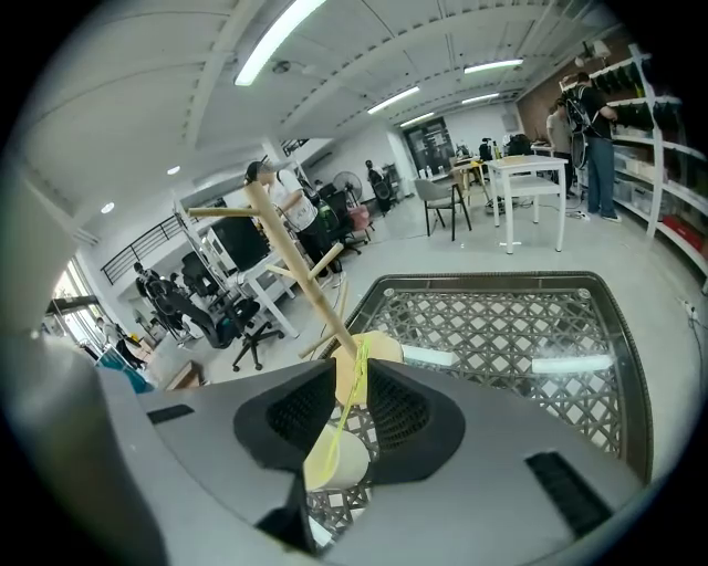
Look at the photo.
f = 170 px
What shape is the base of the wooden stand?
The base of the stand is round and flat, like a disc.
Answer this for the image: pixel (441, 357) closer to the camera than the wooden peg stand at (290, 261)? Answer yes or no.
No
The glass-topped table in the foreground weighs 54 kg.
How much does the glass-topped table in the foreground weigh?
The glass-topped table weighs 54 kg.
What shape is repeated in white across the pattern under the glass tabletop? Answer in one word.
Diamonds
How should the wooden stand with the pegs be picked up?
Grip it firmly around the main post and lift it slowly, keeping it upright so that it doesn't tip over.
